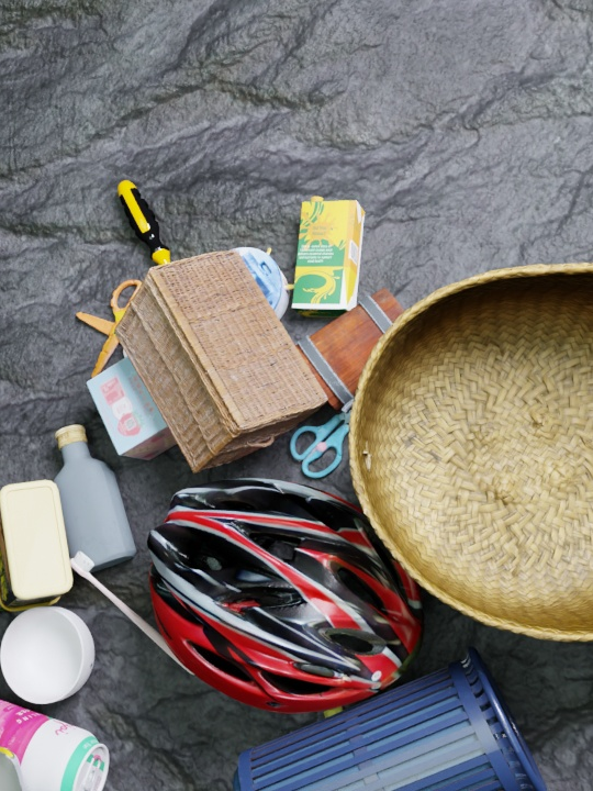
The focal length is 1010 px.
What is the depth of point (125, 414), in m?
1.059
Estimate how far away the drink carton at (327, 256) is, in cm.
106.2
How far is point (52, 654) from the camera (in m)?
1.090
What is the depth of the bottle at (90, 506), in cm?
113.3
